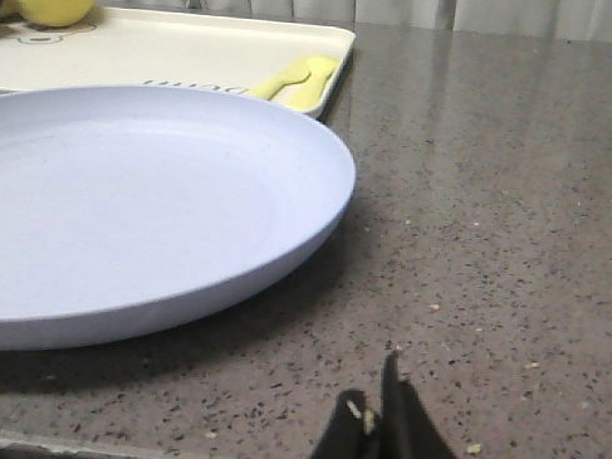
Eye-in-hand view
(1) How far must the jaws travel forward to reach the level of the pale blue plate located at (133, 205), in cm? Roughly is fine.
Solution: 19 centimetres ahead.
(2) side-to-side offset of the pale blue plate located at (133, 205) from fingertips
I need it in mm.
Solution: About 118 millimetres left, I think.
